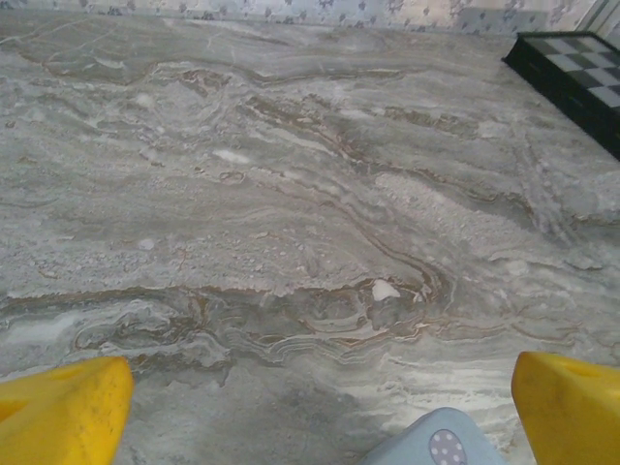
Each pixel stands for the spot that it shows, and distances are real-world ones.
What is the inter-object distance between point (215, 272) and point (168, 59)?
10.96 inches

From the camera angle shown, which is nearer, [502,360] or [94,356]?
[94,356]

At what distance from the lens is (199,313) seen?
0.829 feet

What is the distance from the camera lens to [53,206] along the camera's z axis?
278mm

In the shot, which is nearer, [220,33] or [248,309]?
[248,309]

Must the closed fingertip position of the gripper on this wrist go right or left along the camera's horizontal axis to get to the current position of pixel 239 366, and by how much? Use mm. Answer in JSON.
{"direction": "left", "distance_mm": 48}

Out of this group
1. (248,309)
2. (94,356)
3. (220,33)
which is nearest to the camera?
(94,356)

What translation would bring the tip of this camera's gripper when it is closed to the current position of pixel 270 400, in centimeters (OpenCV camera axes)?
(-2.8, 6.6, 13.6)

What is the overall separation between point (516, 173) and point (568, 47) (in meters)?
0.299

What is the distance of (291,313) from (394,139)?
0.237m

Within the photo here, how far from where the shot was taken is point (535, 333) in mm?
295

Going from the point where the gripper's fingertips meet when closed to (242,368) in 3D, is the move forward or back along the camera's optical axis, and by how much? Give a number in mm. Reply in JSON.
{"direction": "forward", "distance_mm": 144}

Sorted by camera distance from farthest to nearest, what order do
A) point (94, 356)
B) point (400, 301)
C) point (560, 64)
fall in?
point (560, 64) > point (400, 301) > point (94, 356)

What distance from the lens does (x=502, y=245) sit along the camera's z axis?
34.5 cm

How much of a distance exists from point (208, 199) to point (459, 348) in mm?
225

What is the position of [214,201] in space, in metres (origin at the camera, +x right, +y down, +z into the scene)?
(-0.082, -0.026, 0.311)

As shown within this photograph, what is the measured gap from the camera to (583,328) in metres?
0.307

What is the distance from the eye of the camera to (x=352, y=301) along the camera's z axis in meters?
0.280

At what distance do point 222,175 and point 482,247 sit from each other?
0.785ft

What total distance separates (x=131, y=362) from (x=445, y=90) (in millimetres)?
471

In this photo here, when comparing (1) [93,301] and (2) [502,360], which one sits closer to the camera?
(1) [93,301]

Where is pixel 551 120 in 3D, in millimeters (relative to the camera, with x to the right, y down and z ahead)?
(317, -151, 504)

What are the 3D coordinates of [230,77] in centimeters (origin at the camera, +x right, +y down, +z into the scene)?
(-9.4, -17.3, 42.0)

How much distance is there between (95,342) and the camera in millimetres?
229

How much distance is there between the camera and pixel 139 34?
1.424 ft

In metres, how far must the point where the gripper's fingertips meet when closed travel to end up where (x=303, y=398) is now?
0.156

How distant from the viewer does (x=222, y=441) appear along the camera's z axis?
21.1cm
